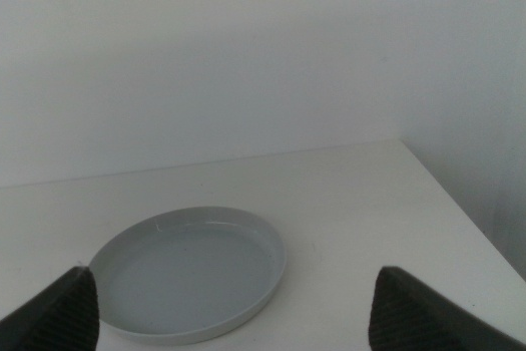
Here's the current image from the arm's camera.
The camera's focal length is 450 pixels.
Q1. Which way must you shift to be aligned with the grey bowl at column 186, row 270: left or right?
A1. left

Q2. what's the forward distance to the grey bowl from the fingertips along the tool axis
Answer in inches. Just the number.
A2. 10.6

